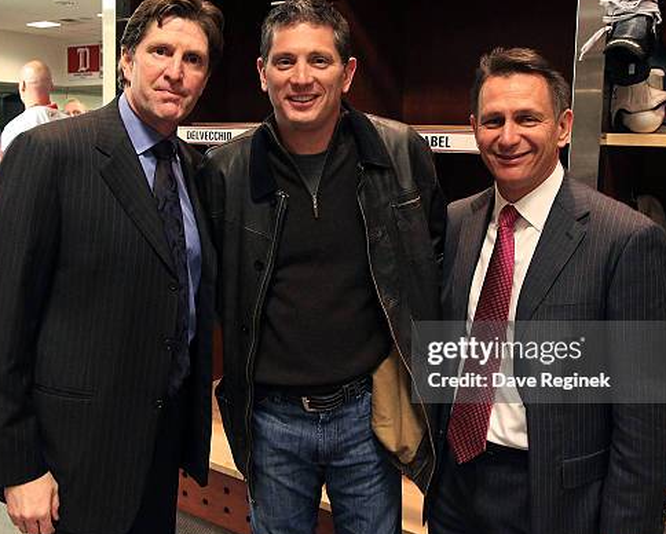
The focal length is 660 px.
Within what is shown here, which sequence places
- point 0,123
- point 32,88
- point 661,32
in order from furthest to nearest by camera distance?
1. point 0,123
2. point 32,88
3. point 661,32

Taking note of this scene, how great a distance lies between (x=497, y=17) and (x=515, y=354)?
1.48m

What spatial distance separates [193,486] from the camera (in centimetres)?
262

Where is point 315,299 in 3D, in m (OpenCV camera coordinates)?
(-0.04, 0.07, 1.51)

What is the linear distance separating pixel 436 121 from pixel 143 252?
1.49 m

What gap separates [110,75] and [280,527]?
76.4 inches

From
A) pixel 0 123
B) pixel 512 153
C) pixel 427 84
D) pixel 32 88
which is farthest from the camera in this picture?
pixel 0 123

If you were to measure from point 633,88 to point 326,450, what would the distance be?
3.84 feet

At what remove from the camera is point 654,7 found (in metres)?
1.50

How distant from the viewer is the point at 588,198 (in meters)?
1.34

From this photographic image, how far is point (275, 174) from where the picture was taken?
5.08ft

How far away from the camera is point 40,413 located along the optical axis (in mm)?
1362

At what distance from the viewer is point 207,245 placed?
60.4 inches

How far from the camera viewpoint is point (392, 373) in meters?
1.57

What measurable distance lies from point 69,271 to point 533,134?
97 centimetres

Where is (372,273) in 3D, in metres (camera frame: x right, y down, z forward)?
(0.09, 0.01, 1.51)

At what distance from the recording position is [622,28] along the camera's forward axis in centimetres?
150

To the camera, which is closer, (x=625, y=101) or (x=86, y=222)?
(x=86, y=222)

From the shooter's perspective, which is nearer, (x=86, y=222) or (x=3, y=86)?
(x=86, y=222)

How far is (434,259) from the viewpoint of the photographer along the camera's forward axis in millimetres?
1596

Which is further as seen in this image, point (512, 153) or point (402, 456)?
point (402, 456)

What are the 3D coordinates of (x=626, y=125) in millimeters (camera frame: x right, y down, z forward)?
(751, -360, 1674)

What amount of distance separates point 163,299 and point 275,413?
0.40 m
